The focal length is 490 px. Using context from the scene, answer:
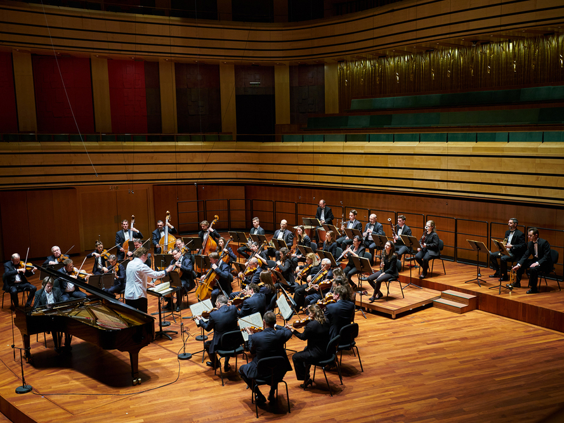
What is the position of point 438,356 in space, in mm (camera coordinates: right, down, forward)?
(2357, 2196, 7448)

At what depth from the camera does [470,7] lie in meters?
12.6

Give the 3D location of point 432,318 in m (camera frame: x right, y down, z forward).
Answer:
(2.77, 1.97, 9.07)

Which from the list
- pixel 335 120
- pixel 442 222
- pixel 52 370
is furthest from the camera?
pixel 335 120

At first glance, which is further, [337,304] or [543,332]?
[543,332]

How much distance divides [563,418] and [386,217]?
1314 cm

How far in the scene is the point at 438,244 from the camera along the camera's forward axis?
1020cm

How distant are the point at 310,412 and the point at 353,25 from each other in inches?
502

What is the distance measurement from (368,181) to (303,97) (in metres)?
5.59

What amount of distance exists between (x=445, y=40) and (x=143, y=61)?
9653 mm

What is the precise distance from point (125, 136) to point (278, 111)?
555 centimetres

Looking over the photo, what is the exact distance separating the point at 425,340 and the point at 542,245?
2.96 metres

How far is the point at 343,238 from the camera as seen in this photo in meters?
11.4

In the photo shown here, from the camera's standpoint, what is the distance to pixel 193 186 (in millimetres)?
16743

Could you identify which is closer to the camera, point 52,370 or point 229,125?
point 52,370

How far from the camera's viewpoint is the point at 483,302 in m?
9.35

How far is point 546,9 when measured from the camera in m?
11.3

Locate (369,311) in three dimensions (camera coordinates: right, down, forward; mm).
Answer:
(1705, 1941, 9581)

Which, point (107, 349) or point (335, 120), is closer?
point (107, 349)

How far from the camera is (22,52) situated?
1452 cm

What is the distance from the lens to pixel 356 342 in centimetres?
814

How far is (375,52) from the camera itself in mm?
15323

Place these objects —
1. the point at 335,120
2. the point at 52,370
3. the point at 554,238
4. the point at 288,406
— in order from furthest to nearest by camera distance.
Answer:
1. the point at 335,120
2. the point at 554,238
3. the point at 52,370
4. the point at 288,406
